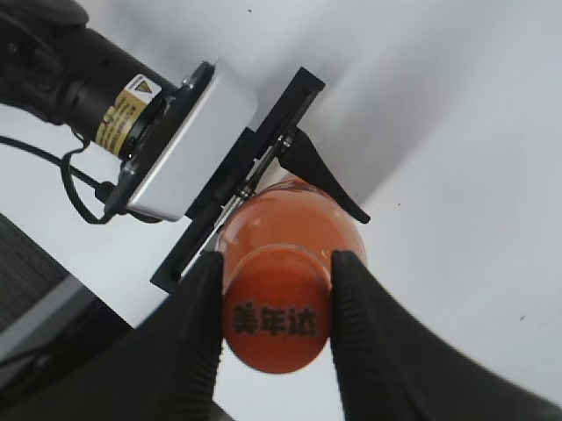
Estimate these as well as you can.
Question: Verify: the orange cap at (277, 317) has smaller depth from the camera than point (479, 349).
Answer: yes

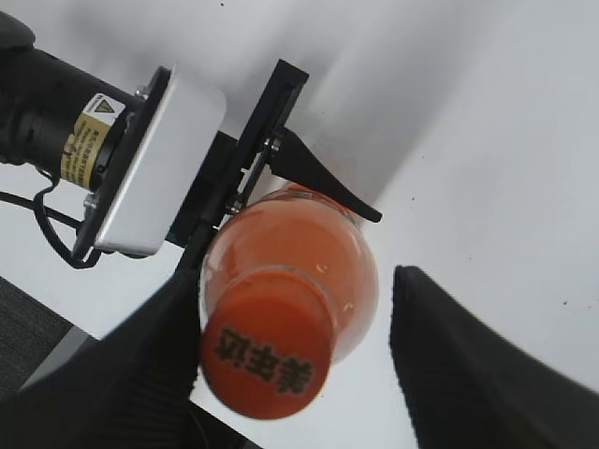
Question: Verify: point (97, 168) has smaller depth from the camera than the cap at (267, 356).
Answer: no

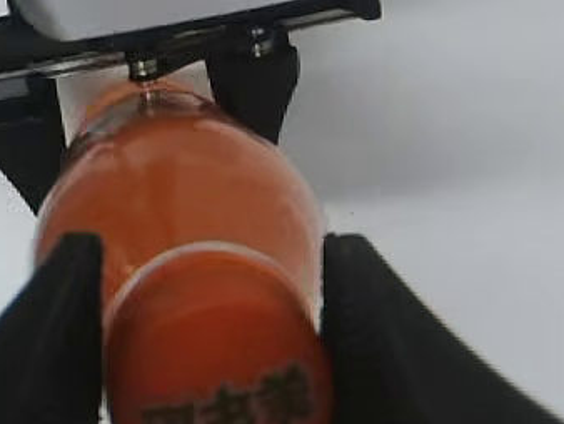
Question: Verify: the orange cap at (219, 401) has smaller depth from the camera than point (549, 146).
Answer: yes

